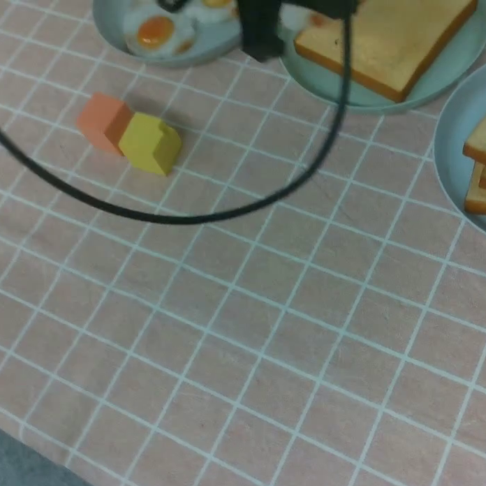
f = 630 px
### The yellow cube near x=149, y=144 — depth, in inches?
Roughly 20.5 inches.

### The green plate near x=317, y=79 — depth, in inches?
Roughly 22.0 inches.

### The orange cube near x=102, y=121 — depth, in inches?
Roughly 21.3 inches.

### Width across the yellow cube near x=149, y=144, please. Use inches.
That'd be about 1.9 inches.

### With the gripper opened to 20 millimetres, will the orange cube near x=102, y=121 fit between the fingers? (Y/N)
N.

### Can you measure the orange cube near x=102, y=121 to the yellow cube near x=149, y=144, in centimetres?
Roughly 5.3 centimetres.

